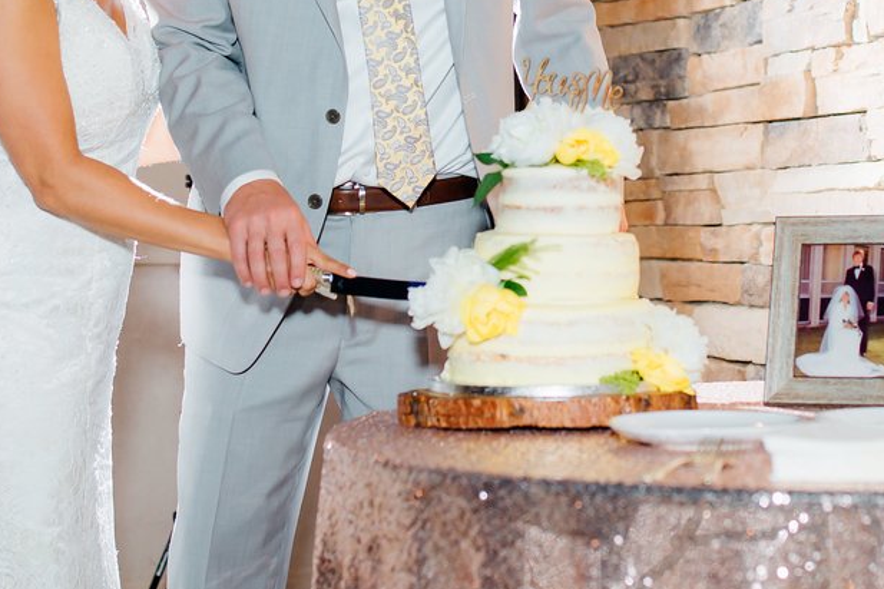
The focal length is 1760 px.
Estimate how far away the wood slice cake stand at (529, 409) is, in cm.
181.3
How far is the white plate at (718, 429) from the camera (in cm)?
169.8
